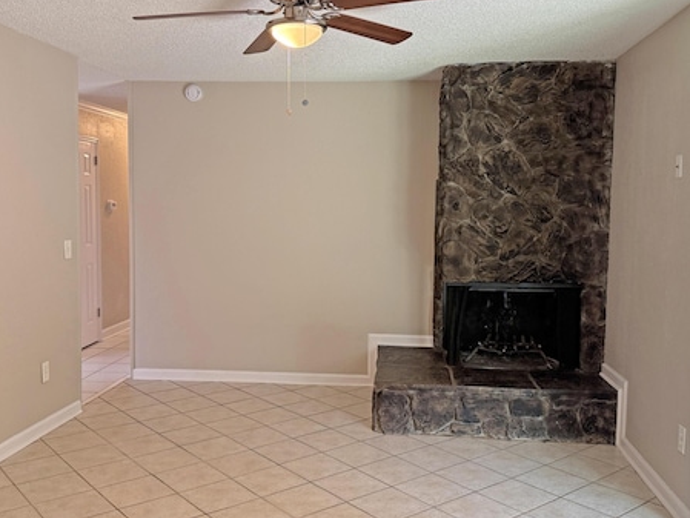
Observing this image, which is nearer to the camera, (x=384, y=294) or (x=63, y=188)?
(x=63, y=188)

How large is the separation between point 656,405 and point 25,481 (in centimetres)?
329

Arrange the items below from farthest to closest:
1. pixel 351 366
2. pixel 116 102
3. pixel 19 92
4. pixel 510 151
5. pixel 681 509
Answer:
1. pixel 116 102
2. pixel 351 366
3. pixel 510 151
4. pixel 19 92
5. pixel 681 509

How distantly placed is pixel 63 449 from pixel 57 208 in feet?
4.93

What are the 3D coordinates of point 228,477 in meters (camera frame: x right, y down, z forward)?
(-0.62, 1.16, 3.30)

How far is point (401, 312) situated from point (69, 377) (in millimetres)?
2452

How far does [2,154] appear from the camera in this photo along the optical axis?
11.3 ft

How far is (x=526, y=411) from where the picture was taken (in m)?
3.83

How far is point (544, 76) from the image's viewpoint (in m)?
4.11

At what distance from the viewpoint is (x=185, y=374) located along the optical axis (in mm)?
5152

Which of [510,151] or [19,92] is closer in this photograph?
[19,92]

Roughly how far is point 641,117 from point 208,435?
3.22 meters

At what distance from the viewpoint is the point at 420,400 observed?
3.92 meters

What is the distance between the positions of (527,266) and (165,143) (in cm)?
301

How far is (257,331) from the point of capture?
507 centimetres

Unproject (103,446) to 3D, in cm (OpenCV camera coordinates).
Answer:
(-144, 112, 372)

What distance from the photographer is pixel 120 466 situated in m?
3.44

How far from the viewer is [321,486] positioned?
10.5 ft

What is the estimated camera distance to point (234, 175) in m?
4.98

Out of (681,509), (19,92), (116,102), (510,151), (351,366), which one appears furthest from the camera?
(116,102)

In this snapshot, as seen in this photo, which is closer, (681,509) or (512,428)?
(681,509)

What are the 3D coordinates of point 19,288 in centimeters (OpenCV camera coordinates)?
(-191, 17, 364)

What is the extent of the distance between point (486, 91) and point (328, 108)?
4.26 ft
